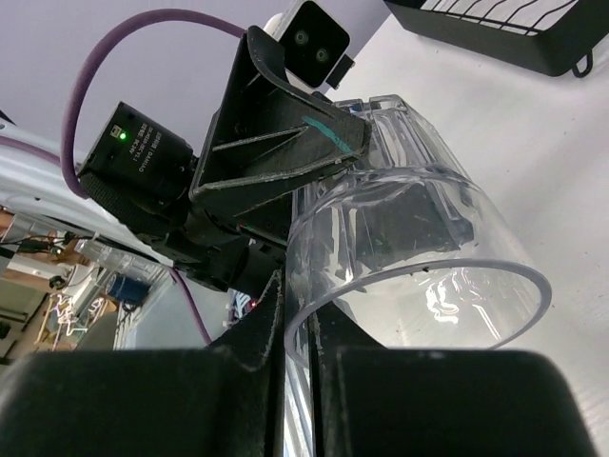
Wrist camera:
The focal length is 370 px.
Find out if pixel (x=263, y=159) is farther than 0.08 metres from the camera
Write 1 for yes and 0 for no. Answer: 1
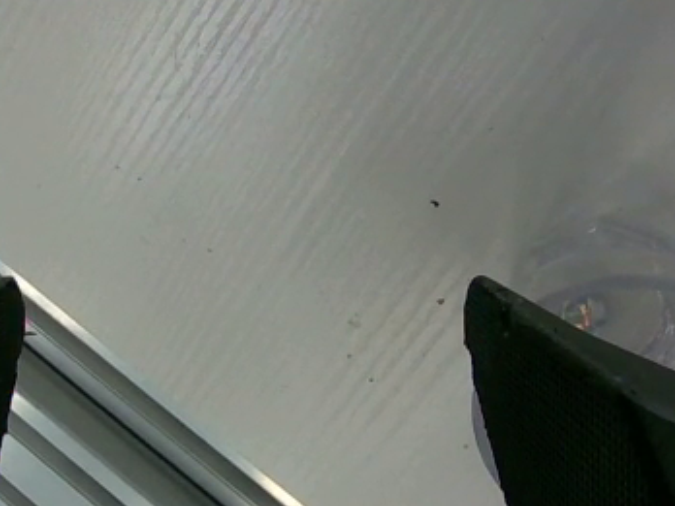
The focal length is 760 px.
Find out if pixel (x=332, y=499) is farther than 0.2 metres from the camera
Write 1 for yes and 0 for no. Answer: 1
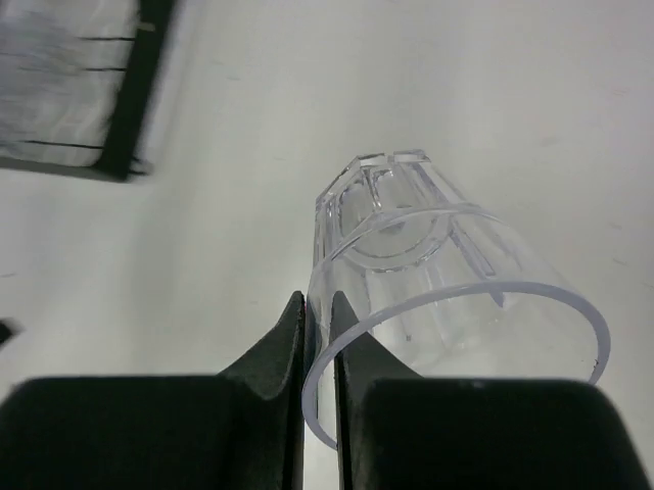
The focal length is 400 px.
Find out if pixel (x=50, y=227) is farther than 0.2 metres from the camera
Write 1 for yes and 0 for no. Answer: 1
